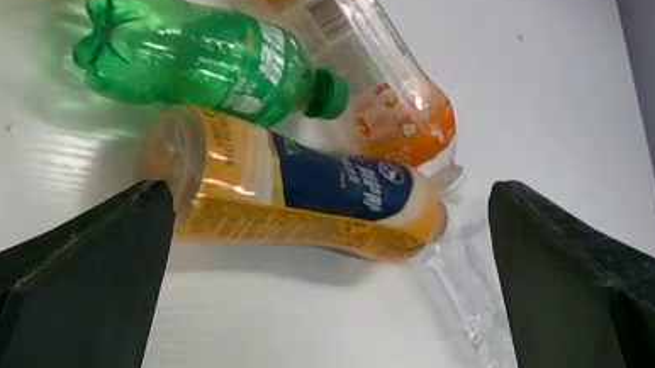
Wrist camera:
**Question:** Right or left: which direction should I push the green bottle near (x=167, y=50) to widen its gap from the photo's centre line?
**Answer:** left

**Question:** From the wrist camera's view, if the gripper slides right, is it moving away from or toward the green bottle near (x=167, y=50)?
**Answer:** away from

